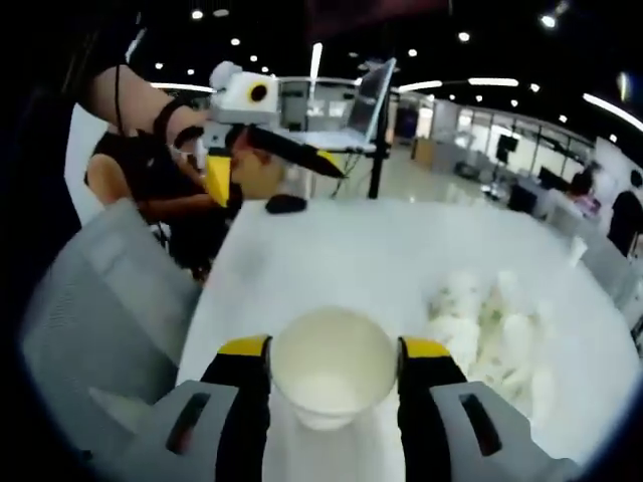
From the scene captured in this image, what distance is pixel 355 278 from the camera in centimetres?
31.7

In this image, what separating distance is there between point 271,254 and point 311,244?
0.247 feet

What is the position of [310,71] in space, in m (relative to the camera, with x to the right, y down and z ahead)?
(-0.575, -4.622, 4.292)

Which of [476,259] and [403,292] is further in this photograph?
[476,259]

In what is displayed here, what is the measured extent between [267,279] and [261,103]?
240mm

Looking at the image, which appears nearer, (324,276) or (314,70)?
(324,276)

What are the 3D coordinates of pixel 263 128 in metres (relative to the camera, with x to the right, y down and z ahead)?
(-0.087, -0.147, 0.231)

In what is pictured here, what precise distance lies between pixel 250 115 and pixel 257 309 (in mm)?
241

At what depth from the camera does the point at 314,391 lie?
0.077 metres

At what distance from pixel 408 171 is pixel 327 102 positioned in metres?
2.960

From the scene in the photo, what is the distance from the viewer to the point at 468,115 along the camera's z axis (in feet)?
12.552

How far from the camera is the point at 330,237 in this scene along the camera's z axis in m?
0.408

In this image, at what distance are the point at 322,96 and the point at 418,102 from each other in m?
2.565

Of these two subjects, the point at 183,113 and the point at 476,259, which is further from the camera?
the point at 476,259

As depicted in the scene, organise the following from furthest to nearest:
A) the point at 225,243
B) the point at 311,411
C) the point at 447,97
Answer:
the point at 447,97 > the point at 225,243 > the point at 311,411

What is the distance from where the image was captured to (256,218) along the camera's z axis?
0.456 m

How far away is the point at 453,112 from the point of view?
3998 mm

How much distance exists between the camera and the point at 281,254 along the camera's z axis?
35.4cm

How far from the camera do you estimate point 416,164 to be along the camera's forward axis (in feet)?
15.620

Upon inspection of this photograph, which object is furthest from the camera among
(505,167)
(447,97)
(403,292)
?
(447,97)

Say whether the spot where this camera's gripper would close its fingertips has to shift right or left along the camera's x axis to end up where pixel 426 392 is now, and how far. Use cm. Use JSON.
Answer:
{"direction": "right", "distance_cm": 2.2}

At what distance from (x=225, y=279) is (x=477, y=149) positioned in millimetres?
5778

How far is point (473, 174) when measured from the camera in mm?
4130

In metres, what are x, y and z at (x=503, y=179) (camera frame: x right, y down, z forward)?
(3.853, -1.469, 3.474)

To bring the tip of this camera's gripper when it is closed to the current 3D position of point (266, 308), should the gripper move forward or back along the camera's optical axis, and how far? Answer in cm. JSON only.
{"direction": "forward", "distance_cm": 13.0}

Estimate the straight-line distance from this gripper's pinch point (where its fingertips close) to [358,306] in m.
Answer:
0.148

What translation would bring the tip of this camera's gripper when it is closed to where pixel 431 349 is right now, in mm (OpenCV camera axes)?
(37, -4, -42)
